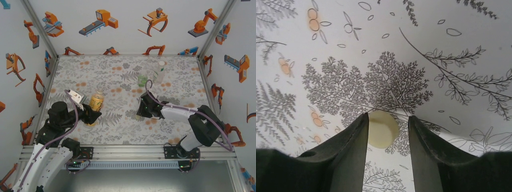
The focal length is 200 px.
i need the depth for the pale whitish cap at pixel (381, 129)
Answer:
Roughly 6.1 inches from the viewpoint.
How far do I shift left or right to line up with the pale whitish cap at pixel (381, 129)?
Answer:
Estimate: 0.2 inches to the left.
